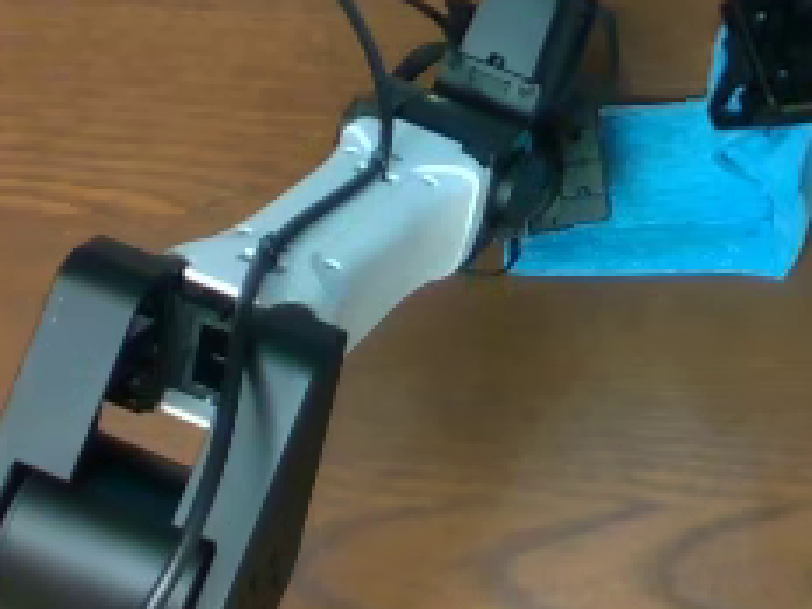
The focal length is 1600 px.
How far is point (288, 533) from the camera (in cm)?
53.6
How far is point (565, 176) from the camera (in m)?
0.862
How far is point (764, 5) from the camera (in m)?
0.806
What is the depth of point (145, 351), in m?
0.538
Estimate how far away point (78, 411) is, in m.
0.504
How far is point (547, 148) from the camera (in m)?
0.824
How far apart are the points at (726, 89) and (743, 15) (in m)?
0.088
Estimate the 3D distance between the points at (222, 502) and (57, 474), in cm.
5.5
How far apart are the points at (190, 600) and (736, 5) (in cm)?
42.7
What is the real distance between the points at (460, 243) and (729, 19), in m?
0.213
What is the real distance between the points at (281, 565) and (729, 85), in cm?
43.1
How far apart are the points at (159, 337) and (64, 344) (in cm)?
3.6
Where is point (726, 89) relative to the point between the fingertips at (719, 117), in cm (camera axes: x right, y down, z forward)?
0.3, -1.3, -2.0
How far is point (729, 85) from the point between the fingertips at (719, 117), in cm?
2.8
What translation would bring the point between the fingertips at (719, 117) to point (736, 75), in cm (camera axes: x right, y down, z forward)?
0.8, -1.9, -3.1
